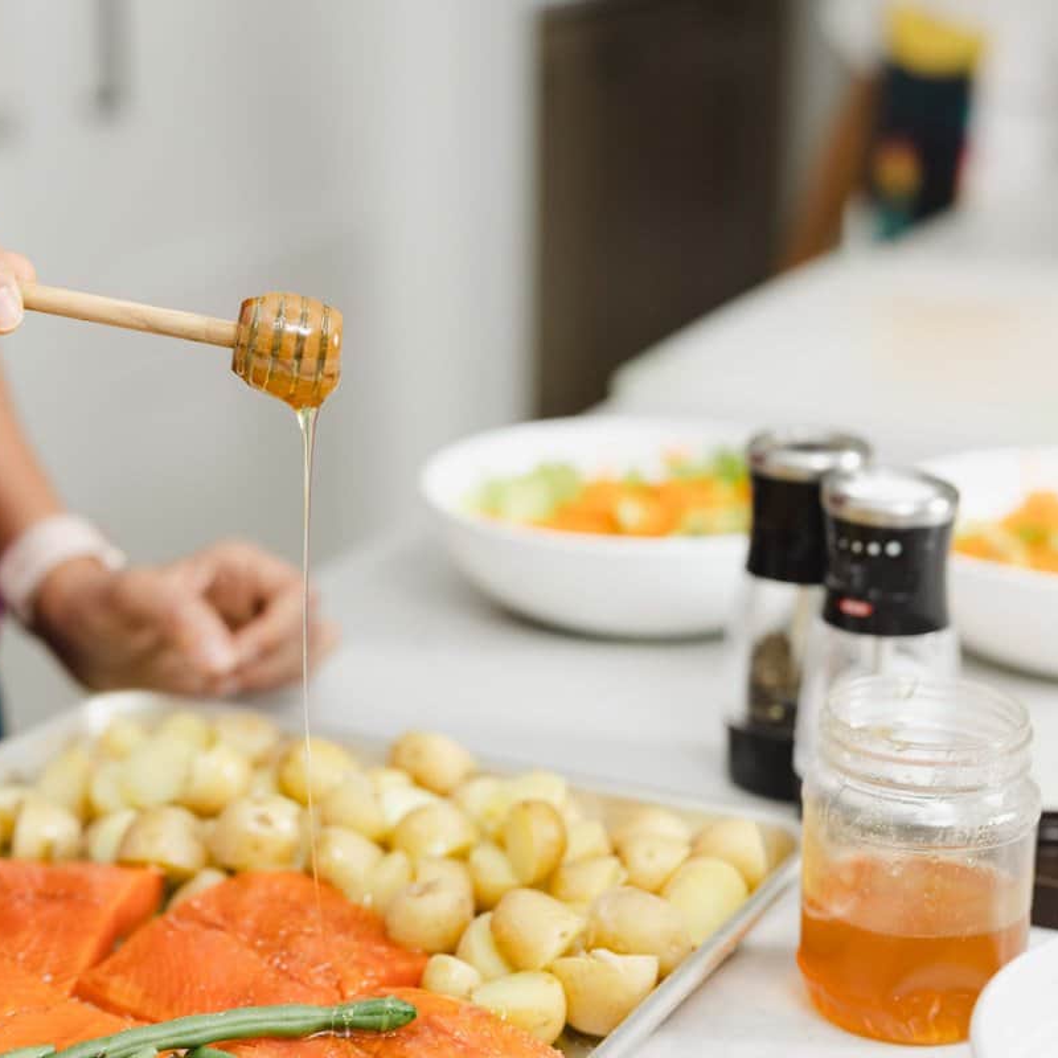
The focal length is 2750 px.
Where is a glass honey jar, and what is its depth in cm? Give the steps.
Pixel: (914, 853)
Endpoints: (895, 1041), (933, 679)
Apparent size = sqrt((933 - 895)^2 + (1041 - 679)^2) = 364 px
True size ≈ 14.1 cm
Depth = focal length * true size / apparent size = 2750 * 14.1 / 364 = 106.5 cm
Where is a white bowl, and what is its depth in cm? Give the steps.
Pixel: (589, 558)
Endpoints: (421, 476), (738, 581)
Apparent size = sqrt((738 - 421)^2 + (581 - 476)^2) = 334 px
True size ≈ 18.1 cm
Depth = focal length * true size / apparent size = 2750 * 18.1 / 334 = 149.0 cm
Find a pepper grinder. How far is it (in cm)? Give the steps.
Pixel: (779, 599)
Endpoints: (751, 790), (804, 429)
Apparent size = sqrt((804 - 751)^2 + (790 - 429)^2) = 365 px
True size ≈ 17.0 cm
Depth = focal length * true size / apparent size = 2750 * 17.0 / 365 = 128.1 cm
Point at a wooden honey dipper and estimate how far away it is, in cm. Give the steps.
Pixel: (255, 339)
Endpoints: (21, 294), (339, 357)
Apparent size = sqrt((339 - 21)^2 + (357 - 294)^2) = 324 px
True size ≈ 12.6 cm
Depth = focal length * true size / apparent size = 2750 * 12.6 / 324 = 106.9 cm
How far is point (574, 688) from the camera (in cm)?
144.7
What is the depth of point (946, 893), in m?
1.06
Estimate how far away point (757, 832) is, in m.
1.19
